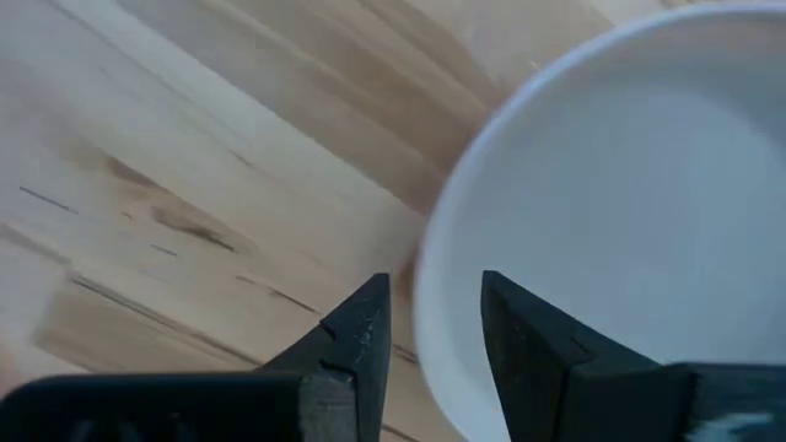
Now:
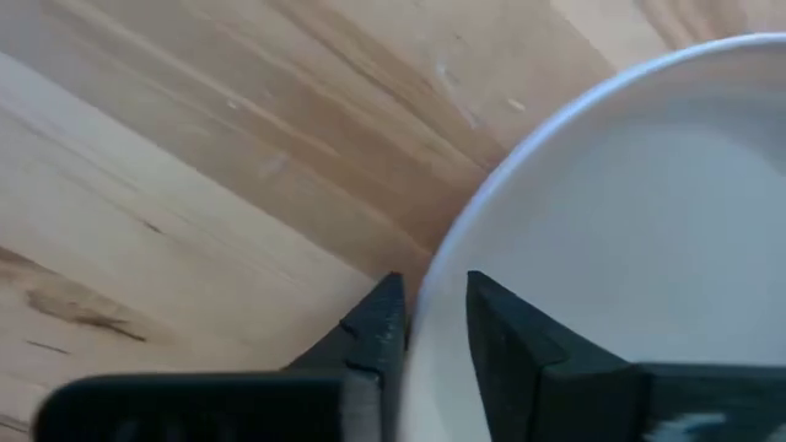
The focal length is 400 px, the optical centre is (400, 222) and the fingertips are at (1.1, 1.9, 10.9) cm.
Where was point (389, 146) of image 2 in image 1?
[420, 92]
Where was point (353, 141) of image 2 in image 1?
[391, 88]
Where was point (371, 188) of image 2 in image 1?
[404, 126]
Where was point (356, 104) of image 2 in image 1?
[396, 59]
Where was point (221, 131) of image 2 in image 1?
[291, 81]
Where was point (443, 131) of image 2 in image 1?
[464, 80]
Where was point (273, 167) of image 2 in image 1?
[328, 109]
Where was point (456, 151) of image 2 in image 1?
[472, 96]
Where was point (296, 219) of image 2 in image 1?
[346, 152]
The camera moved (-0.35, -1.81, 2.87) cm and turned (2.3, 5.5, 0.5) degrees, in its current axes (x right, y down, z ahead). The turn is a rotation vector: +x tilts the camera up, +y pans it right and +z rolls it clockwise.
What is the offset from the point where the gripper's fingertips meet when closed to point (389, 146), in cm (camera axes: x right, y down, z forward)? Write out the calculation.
Same point in image 1: (420, 92)
Lens distortion: small
With the camera's turn undone = (420, 92) rotated by (-2.3, -5.5, -0.5) degrees = (381, 110)
Shift in y = 110 - 146 = -36 px
Pixels from centre = 110 - 222 = -112 px
Depth = (focal length * move down - pixels from centre * move ahead) / shift = (400 * (-1.81) - (-112) * 2.87) / (-36) = (-724 - (-321.44)) / (-36) = -402.56 / (-36) = 11.2 cm
Right of the camera = (x - centre x) * depth / focal length = (389 - 400) * 11.2 / 400 = -0.3 cm
Down from the camera = (y - centre y) * depth / focal length = (146 - 222) * 11.2 / 400 = -2.1 cm
Offset = (right, down, depth) - fingertips = (-0.3, -2.1, 11.2) - (1.1, 1.9, 10.9) = (-1.4, -4.0, 0.3) cm
If I closed now, would that point be between the fingertips? no
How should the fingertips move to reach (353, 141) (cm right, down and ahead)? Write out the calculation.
Same point in image 1: (391, 88)
Lens distortion: small
With the camera's turn undone = (391, 88) rotated by (-2.3, -5.5, -0.5) degrees = (352, 105)
Shift in y = 105 - 141 = -36 px
Pixels from centre = 105 - 222 = -117 px
Depth = (focal length * move down - pixels from centre * move ahead) / shift = (400 * (-1.81) - (-117) * 2.87) / (-36) = (-724 - (-335.79)) / (-36) = -388.21 / (-36) = 10.8 cm
Right of the camera = (x - centre x) * depth / focal length = (353 - 400) * 10.8 / 400 = -1.3 cm
Down from the camera = (y - centre y) * depth / focal length = (141 - 222) * 10.8 / 400 = -2.2 cm
Offset = (right, down, depth) - fingertips = (-1.3, -2.2, 10.8) - (1.1, 1.9, 10.9) = (-2.4, -4.1, -0.1) cm
If I closed now, would that point be between the fingertips? no
